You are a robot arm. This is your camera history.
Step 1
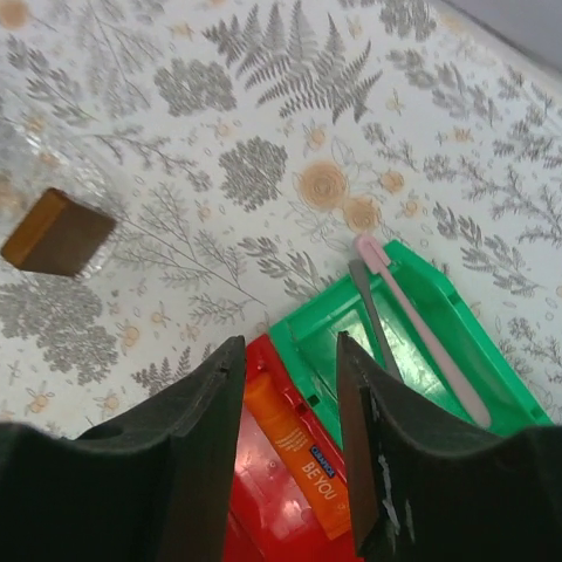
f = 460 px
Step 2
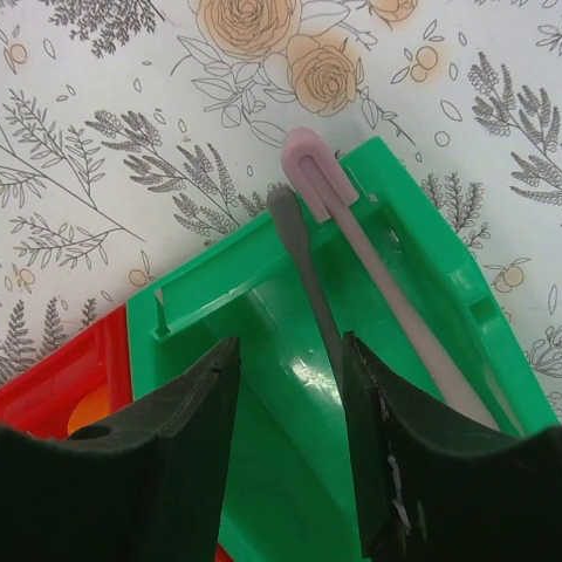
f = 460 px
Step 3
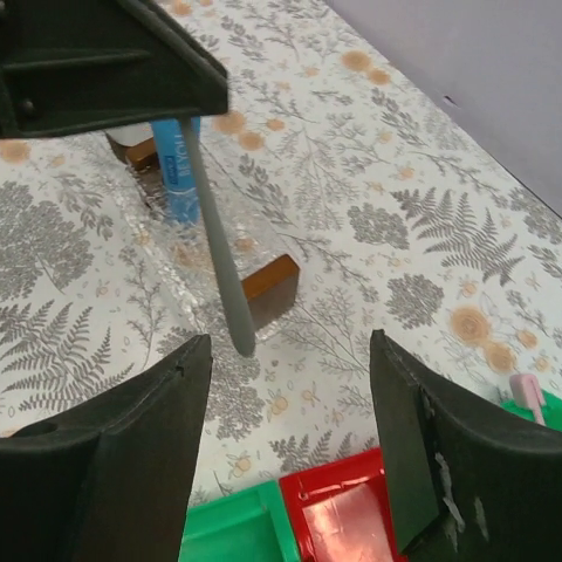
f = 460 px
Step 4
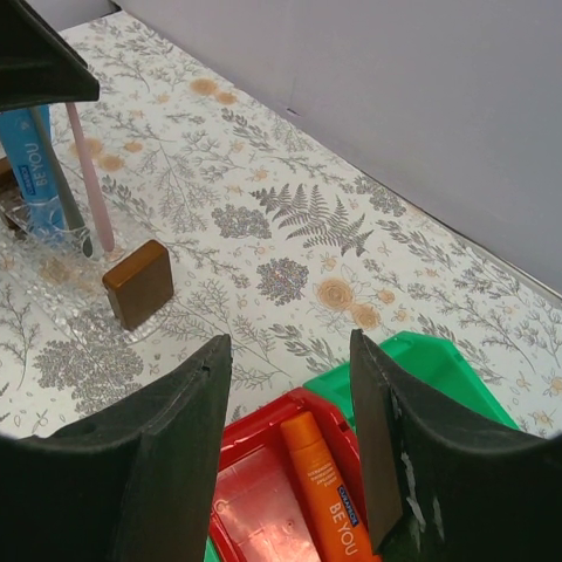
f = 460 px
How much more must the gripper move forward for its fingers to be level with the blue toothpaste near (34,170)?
approximately 252 millimetres
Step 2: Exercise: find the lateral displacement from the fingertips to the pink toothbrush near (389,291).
35 millimetres to the right
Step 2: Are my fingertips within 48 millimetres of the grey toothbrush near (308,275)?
yes
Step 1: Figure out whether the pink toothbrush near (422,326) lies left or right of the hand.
right
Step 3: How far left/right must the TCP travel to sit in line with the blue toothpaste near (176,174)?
101 millimetres to the left
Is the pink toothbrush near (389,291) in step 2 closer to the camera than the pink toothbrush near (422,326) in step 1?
yes
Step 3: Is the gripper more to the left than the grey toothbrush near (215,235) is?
no
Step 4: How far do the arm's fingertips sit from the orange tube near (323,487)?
approximately 241 millimetres
